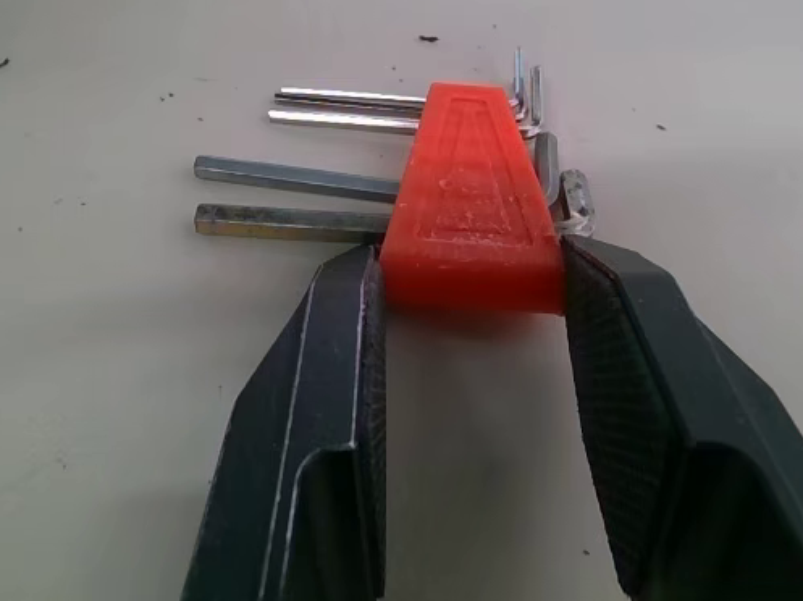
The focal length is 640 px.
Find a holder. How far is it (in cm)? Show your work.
Pixel: (474, 201)
Edges: (398, 197), (545, 197)
Apparent size = 545 - 398 = 147 px
Real size ~ 2.3 cm
Depth = focal length * real size / apparent size = 640 * 2.3 / 147 = 10.0 cm
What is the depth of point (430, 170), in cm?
10.3
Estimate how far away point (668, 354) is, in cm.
6.4
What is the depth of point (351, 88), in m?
0.130
